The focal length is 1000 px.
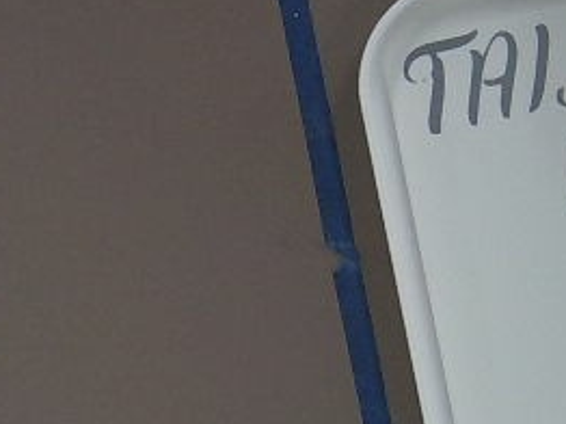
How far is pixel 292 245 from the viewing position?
35.2 centimetres

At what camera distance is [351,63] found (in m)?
0.35

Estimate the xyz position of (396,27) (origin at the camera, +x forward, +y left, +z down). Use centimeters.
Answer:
(34.6, -3.8, -6.1)

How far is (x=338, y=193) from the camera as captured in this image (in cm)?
35.2

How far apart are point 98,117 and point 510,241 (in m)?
0.15

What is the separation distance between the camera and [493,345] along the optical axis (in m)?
0.35

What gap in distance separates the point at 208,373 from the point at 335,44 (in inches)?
4.80

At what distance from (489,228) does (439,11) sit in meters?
0.07

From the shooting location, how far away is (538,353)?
1.142 ft

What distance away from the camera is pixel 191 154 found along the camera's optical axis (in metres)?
0.35

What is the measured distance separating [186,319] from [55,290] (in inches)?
1.88

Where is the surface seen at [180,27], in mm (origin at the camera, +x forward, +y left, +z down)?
(355, 35, -63)

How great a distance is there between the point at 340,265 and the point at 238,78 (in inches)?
2.88

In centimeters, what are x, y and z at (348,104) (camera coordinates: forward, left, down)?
(35.3, -2.3, -3.6)

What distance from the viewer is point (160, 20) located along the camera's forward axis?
35.5cm

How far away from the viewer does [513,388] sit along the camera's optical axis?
13.69 inches

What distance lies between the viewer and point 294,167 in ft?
1.16
